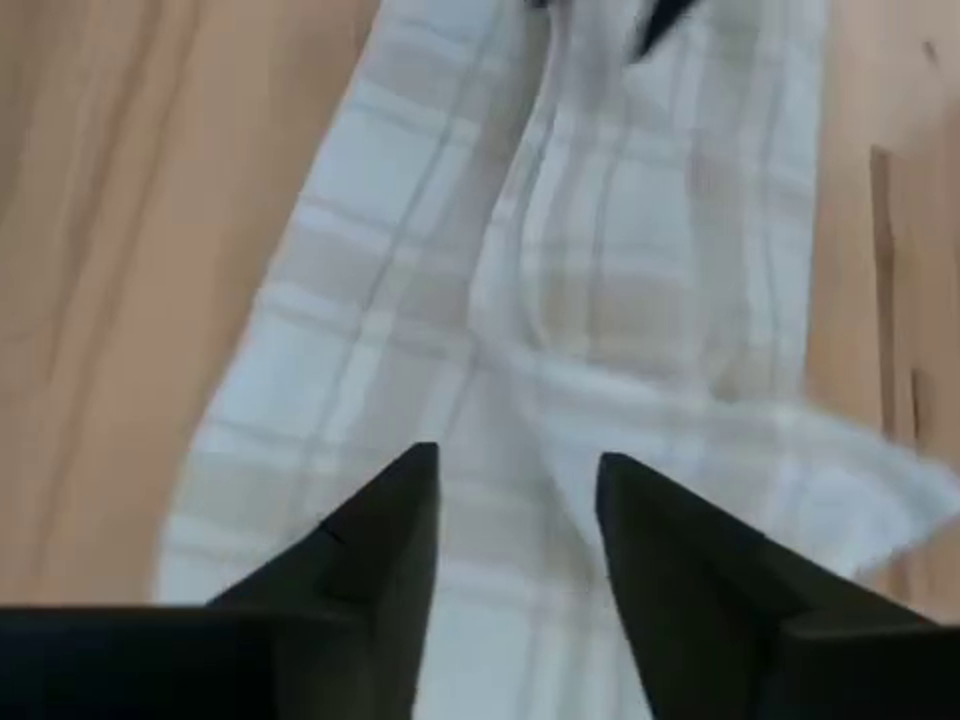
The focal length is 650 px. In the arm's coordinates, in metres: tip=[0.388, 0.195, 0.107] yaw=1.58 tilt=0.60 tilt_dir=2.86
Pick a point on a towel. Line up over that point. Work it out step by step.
Towel: pixel (561, 301)
Where the gripper would land: (429, 489)
Error right in the image: about 0.049 m
Error up in the image: about 0.069 m
Image right, in the arm's axes = (cos(yaw), sin(yaw)) = (cos(1.58), sin(1.58)) = (-0.009, 1.000)
Image up, in the arm's axes = (-sin(yaw), cos(yaw)) = (-1.000, -0.009)
Move = error right * image right + error up * image up = 0.049 * (-0.009, 1.000) + 0.069 * (-1.000, -0.009) = (-0.069, 0.048) m
Target = tip + move = (0.388, 0.195) + (-0.069, 0.048) = (0.319, 0.243) m
Distance to move = sqrt((-0.069)^2 + 0.048^2) = 0.084 m
Lined up already (within 0.02 m)? 0.084 >= 0.02, so no
